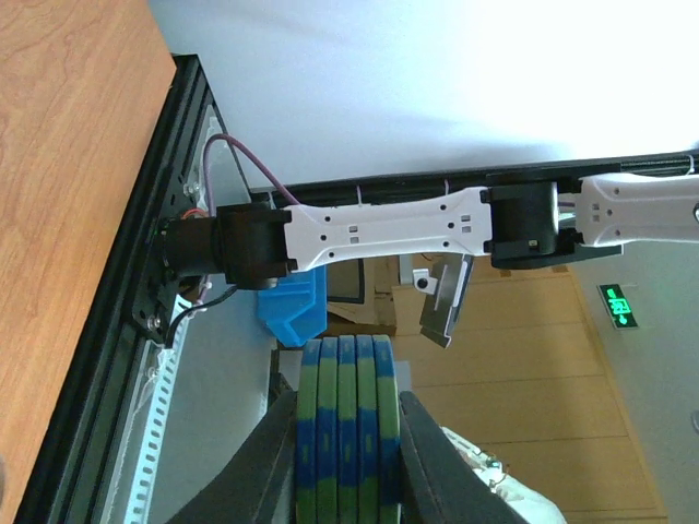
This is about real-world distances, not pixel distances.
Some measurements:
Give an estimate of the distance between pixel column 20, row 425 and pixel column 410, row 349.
3.159 m
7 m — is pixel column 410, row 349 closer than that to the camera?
yes
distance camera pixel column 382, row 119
0.708 m
